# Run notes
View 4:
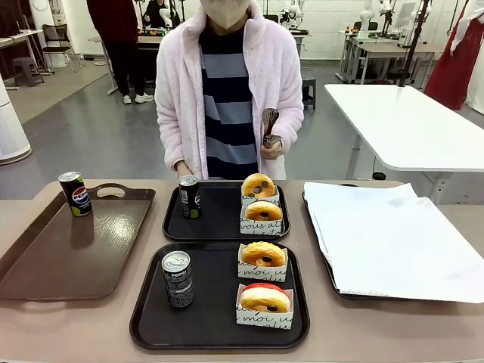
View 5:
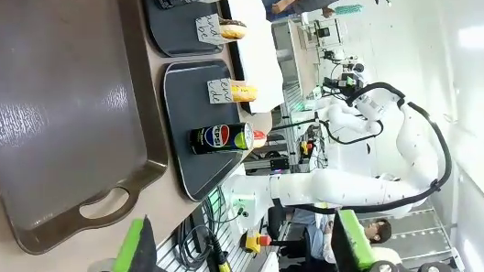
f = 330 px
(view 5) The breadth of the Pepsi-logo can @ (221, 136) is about 46 mm.
